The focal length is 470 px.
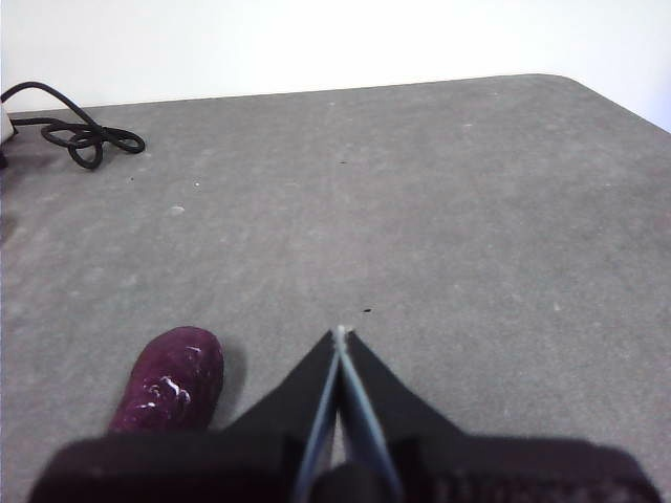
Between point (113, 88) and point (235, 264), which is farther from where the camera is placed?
point (113, 88)

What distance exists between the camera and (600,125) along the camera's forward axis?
0.566 m

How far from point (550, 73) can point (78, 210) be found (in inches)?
27.68

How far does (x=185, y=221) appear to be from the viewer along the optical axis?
16.58 inches

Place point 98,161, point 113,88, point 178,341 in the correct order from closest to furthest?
point 178,341
point 98,161
point 113,88

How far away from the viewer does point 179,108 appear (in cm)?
69.5

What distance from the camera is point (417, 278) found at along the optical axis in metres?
0.340

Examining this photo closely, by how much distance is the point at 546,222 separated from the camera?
15.50 inches

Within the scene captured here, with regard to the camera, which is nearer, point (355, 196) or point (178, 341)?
point (178, 341)

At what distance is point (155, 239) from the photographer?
15.65 inches

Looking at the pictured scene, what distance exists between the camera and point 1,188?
49.4 centimetres

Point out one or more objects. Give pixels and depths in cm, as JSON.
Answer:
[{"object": "table", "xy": [419, 210], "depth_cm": 42.0}]

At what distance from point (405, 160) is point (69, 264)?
0.331 meters

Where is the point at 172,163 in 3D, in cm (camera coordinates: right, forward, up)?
(-19.1, 52.9, 9.6)

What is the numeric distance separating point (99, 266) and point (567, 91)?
647mm

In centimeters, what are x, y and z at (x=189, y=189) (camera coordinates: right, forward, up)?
(-15.5, 47.4, 6.1)

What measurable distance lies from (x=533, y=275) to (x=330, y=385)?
27.3cm

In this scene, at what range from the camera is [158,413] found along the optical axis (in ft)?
0.674
